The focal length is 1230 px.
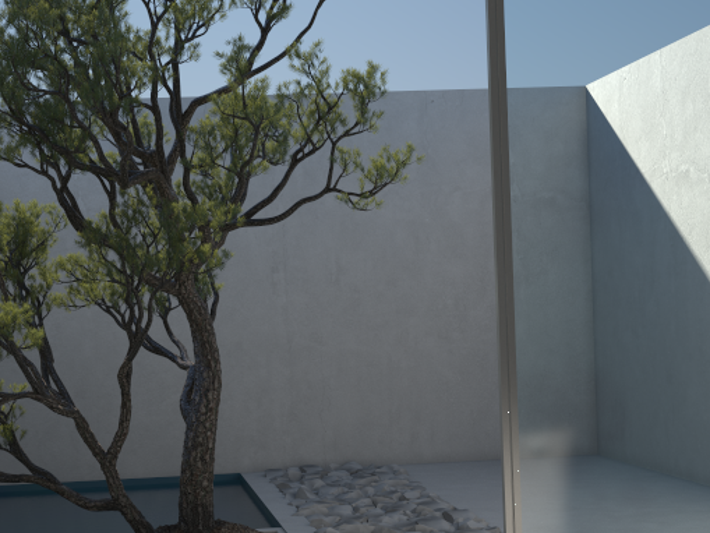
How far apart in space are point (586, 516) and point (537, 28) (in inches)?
50.1

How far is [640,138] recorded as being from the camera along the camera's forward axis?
3.34 meters

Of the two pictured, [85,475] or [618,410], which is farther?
[85,475]

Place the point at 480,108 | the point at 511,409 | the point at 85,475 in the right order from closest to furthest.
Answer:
1. the point at 511,409
2. the point at 85,475
3. the point at 480,108

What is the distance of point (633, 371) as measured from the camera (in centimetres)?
331

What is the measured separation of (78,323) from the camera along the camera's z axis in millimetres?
8760

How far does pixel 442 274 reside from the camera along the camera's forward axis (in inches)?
366

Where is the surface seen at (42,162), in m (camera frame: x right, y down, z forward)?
(-1.34, -0.45, 5.23)

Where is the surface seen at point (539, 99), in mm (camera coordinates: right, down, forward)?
(469, -426, 3294)

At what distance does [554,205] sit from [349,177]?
19.5ft

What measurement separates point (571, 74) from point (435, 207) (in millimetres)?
5986

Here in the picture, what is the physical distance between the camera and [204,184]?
6515mm

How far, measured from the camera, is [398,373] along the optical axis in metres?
9.19

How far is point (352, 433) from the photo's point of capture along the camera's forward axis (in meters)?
9.11

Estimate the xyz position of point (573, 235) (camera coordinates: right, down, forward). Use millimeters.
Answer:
(562, -78, 3297)

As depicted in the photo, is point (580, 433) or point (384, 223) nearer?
point (580, 433)

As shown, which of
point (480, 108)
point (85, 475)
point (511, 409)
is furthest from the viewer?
point (480, 108)

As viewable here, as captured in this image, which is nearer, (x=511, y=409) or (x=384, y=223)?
(x=511, y=409)

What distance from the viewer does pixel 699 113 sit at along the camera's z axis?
3375 mm

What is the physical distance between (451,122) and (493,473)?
8.59 ft

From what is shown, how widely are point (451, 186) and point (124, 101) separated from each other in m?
4.77

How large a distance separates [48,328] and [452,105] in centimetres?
340

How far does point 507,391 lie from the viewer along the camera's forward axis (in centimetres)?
323
